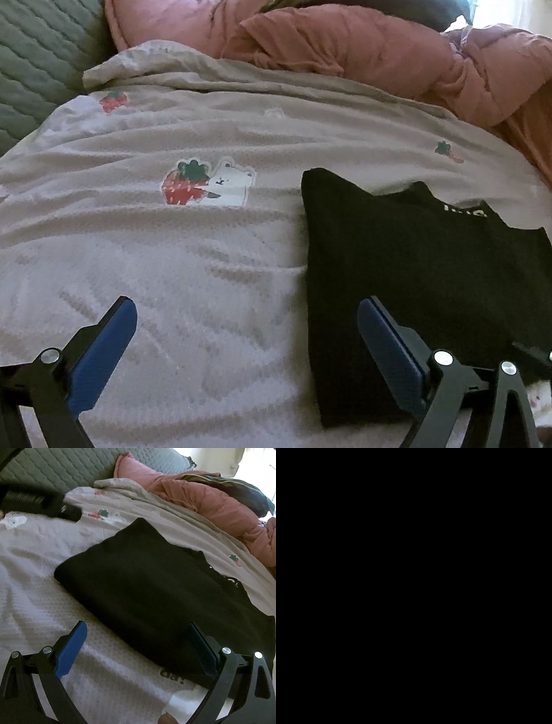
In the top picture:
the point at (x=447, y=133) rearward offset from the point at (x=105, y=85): 0.064 m
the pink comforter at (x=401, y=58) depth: 0.422 m
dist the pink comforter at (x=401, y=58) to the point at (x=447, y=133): 0.173 m
